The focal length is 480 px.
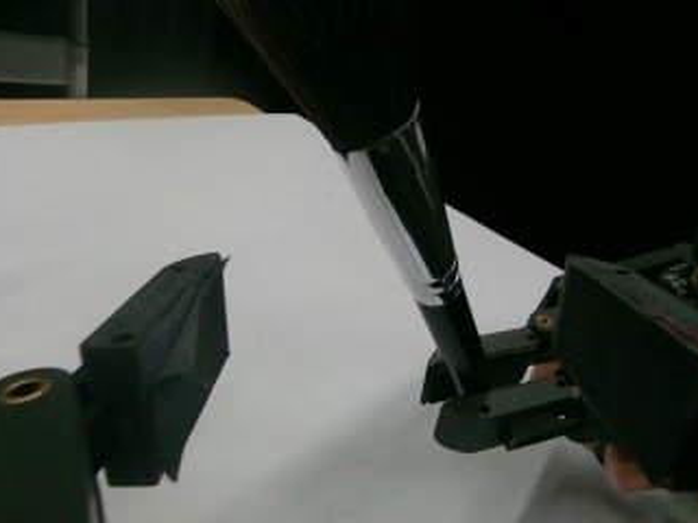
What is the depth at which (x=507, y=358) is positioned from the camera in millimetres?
155

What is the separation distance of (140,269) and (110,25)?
1766mm

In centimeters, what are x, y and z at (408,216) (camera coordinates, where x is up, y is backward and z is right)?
(0.8, -8.5, 1.1)

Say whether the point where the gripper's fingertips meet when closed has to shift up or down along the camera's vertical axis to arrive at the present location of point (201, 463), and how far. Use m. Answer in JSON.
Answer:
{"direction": "down", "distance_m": 0.075}

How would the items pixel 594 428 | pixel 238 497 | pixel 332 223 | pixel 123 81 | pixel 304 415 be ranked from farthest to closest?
pixel 123 81
pixel 332 223
pixel 304 415
pixel 238 497
pixel 594 428

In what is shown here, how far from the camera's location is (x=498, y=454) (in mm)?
252

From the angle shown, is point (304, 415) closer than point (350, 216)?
Yes

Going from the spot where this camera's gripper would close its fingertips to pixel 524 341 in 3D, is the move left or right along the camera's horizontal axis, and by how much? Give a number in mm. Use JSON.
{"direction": "right", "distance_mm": 49}

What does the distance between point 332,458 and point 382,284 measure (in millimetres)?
154

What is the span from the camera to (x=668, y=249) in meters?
0.189

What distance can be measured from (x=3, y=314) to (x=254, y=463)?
13.8 cm

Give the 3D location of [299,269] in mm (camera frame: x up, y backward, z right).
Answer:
(-5, -329, -34)

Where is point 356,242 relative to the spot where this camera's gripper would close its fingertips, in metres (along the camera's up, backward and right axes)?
(0.023, -0.271, -0.003)

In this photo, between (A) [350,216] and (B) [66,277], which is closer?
(B) [66,277]

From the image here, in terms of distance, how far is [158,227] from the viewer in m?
0.315

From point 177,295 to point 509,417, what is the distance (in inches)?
4.10

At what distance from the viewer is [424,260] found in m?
0.094

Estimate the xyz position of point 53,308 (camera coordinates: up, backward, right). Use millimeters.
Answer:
(-23, -233, -147)

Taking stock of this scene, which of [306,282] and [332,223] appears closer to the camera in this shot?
[306,282]

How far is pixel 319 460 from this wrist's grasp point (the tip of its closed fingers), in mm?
131

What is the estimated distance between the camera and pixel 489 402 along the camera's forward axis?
140mm

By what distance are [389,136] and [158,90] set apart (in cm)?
226.9

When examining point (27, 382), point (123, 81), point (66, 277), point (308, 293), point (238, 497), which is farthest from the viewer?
point (123, 81)

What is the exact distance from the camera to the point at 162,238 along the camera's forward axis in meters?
0.308

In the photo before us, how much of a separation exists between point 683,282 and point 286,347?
18.6 cm

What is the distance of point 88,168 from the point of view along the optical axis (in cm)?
34.6

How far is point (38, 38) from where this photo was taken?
144.9 cm
